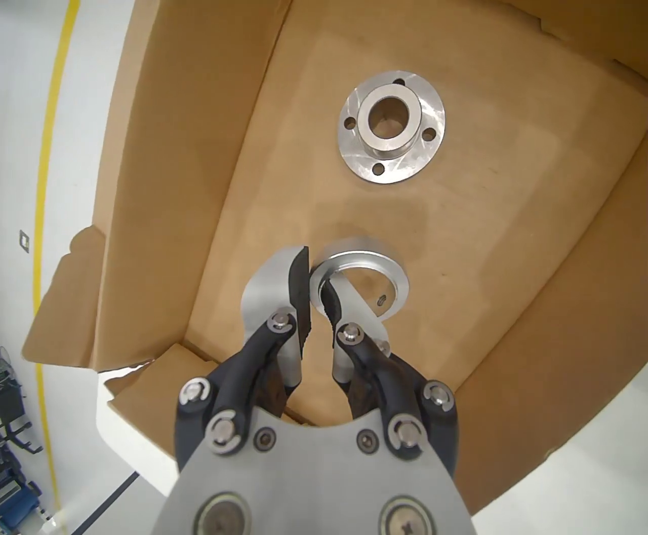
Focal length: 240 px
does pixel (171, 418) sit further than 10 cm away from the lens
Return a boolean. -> True
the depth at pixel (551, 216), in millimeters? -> 117 mm
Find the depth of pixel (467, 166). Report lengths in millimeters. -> 124 mm
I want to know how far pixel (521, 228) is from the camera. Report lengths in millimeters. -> 122 mm
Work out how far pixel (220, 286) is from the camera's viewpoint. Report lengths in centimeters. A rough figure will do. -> 19 cm
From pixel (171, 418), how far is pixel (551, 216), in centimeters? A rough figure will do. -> 26 cm
